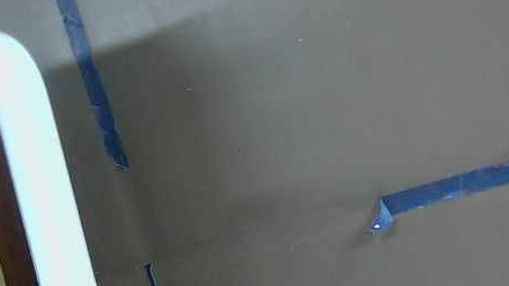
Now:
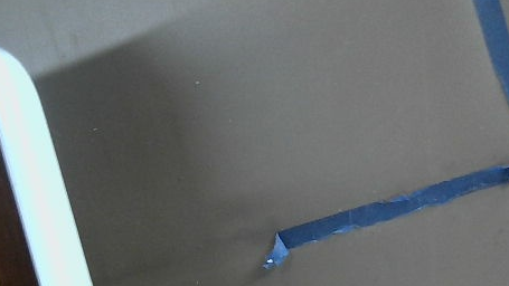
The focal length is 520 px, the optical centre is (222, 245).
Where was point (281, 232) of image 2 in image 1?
[385, 198]
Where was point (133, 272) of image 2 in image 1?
[225, 237]
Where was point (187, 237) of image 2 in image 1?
[283, 202]
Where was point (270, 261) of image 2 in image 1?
[376, 227]
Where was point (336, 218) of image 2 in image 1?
[445, 183]
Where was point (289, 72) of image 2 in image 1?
[401, 28]
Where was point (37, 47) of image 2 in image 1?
[129, 3]
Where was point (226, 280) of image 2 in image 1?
[323, 247]
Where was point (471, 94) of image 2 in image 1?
out of view
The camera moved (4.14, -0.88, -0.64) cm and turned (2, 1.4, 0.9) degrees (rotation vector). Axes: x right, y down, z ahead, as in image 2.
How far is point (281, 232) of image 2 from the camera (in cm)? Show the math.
Same point in image 1: (385, 198)
Lens distortion: small
Without the rotation = (385, 198) rotated by (-2, -1.4, -0.9) degrees = (370, 214)
Disparity in x = 370 - 281 = 89 px
Pixels from centre = 370 - 222 = 148 px
Depth = (focal length * move right - pixels from centre * move ahead) / disparity = (520 * 4.14 - 148 * (-0.64)) / 89 = (2152.8 - (-94.72)) / 89 = 2247.52 / 89 = 25.3 cm
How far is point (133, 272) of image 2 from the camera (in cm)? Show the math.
Same point in image 1: (225, 237)
Lens distortion: small
Without the rotation = (225, 237) rotated by (-2, -1.4, -0.9) degrees = (212, 255)
Disparity in x = 212 - 133 = 79 px
Pixels from centre = 212 - 222 = -10 px
Depth = (focal length * move right - pixels from centre * move ahead) / disparity = (520 * 4.14 - (-10) * (-0.64)) / 79 = (2152.8 - 6.4) / 79 = 2146.4 / 79 = 27.2 cm
